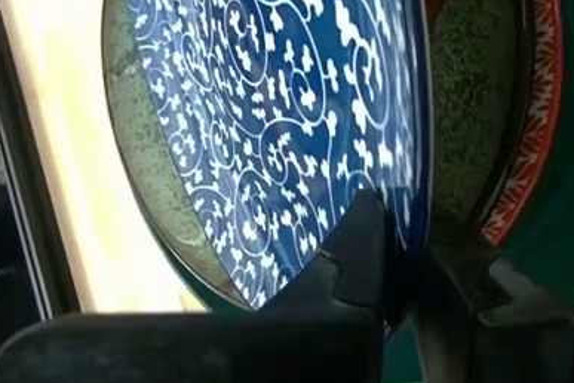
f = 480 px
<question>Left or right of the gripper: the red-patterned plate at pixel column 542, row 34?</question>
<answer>right</answer>
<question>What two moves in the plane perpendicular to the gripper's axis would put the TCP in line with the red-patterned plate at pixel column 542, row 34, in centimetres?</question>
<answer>4.5 to the right and 3.3 up</answer>
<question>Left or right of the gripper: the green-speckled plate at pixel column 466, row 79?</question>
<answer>right</answer>
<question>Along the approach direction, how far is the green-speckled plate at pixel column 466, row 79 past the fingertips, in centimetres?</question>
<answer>5.3</answer>
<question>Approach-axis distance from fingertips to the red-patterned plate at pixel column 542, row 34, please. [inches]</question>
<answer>1.7</answer>
